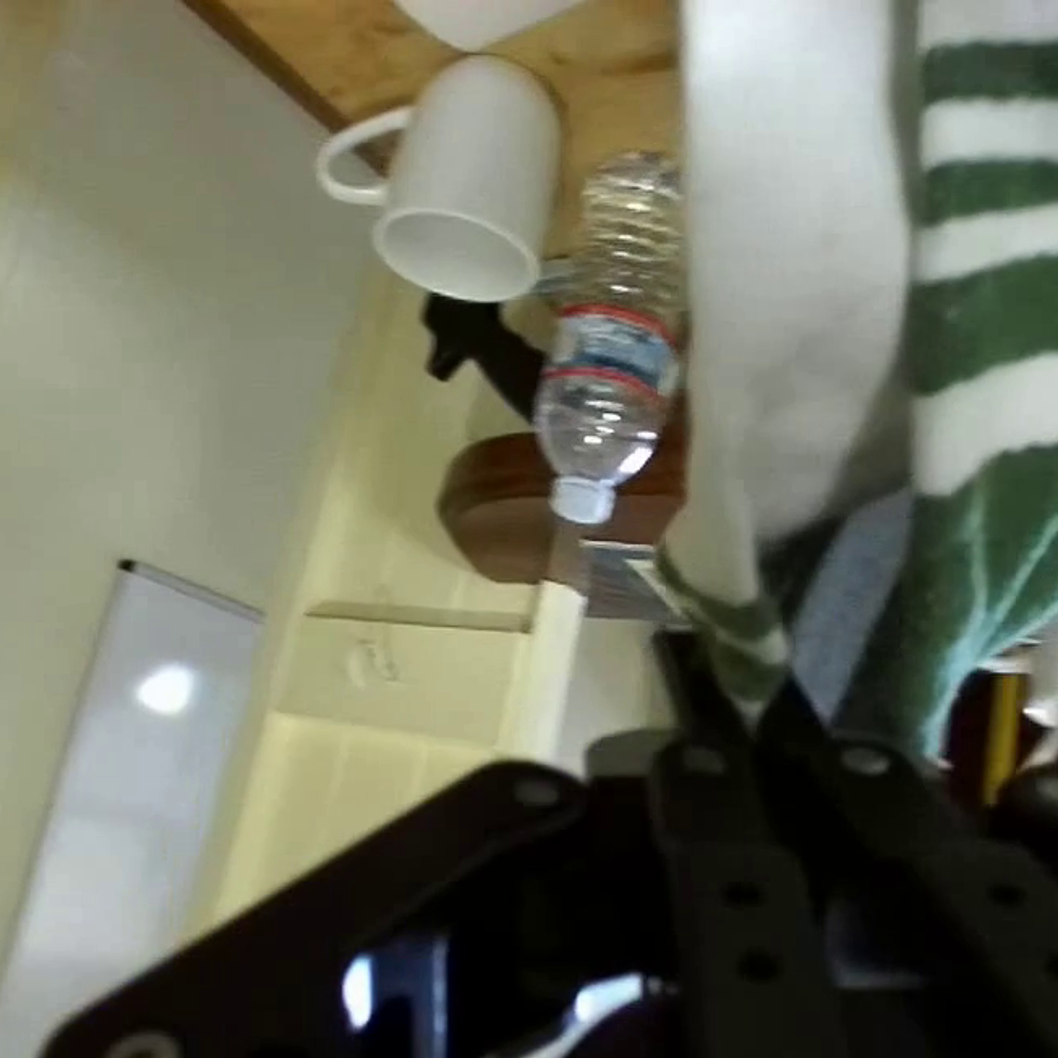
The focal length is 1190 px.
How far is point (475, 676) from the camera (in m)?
0.903
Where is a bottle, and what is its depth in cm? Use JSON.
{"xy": [610, 375], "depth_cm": 58.6}
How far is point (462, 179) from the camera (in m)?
0.549
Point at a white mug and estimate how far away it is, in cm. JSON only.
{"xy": [465, 200], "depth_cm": 54.5}
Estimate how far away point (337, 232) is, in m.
2.136
